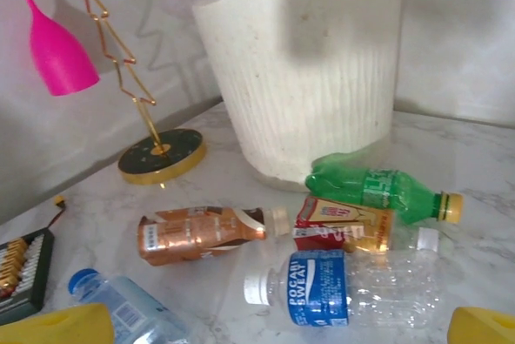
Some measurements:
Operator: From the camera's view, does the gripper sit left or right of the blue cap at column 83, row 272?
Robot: Right
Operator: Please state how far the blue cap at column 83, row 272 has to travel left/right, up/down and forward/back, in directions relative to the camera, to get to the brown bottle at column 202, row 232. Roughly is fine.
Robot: Right 120 mm, then up 40 mm, then forward 11 mm
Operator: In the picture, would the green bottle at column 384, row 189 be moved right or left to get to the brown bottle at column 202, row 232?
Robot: Left
